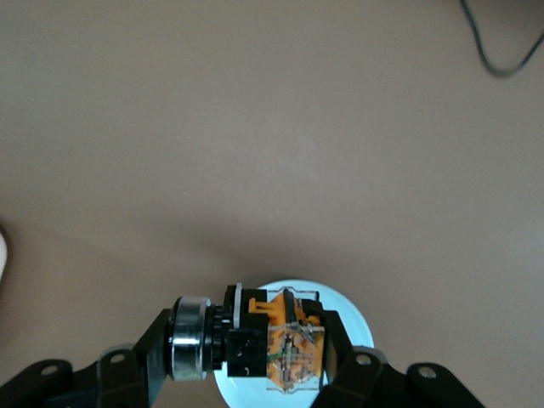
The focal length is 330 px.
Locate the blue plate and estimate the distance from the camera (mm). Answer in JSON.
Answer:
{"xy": [360, 326], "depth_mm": 384}

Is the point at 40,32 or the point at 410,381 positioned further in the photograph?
the point at 40,32

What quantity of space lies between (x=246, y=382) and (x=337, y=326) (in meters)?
0.310

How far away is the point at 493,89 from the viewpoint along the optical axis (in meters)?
0.386

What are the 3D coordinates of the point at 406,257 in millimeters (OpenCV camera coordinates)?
(159, 62, 392)

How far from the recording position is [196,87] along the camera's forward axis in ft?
1.256

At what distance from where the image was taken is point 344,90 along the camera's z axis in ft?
1.263

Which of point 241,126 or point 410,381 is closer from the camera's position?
point 410,381

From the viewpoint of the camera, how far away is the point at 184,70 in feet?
1.254

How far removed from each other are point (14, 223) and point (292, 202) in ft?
1.086

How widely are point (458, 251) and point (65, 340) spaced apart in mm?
485

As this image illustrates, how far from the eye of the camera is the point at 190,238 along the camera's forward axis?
0.389m

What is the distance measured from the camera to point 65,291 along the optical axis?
38.9cm

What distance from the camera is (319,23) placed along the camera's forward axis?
0.381 meters

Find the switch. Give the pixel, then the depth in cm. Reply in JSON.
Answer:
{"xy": [277, 345], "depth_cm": 13.9}

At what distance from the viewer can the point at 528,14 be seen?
0.383 meters

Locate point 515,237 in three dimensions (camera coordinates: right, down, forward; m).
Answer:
(0.291, 0.039, 0.393)

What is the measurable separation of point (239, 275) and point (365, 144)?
0.707 feet

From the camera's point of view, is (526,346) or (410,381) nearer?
(410,381)
